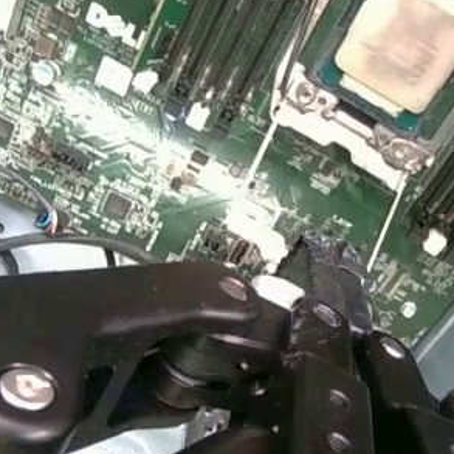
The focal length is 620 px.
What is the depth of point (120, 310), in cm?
9.2
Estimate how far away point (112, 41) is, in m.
0.245
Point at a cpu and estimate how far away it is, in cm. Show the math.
Location: (405, 42)
Edge pixels: (358, 12), (451, 71)
Apparent span = sqrt((451 - 358)^2 + (71 - 12)^2) = 110 px
True span: about 4.3 cm
Depth = focal length * true span / apparent span = 620 * 4.3 / 110 = 24.2 cm
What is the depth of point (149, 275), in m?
0.105
